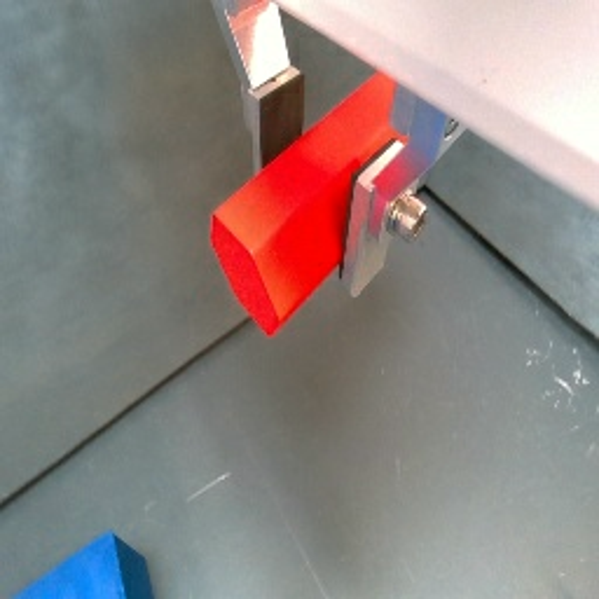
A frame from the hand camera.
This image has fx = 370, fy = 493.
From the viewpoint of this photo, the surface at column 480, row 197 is 33.3 centimetres away.
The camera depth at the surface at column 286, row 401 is 26.5 centimetres.
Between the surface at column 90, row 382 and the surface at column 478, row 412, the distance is 26.9 centimetres.
